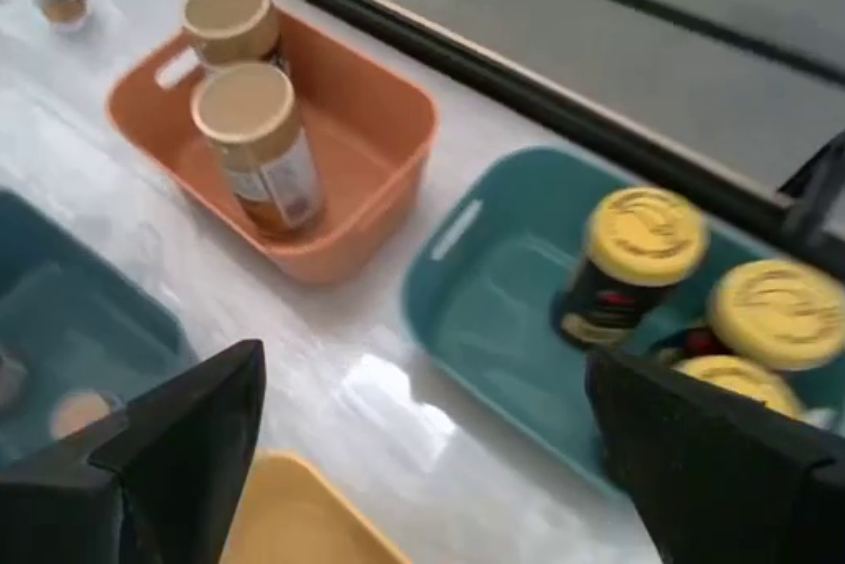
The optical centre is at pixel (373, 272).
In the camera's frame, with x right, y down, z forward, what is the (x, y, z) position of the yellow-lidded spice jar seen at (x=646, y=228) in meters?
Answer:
(0.126, -0.021, 0.247)
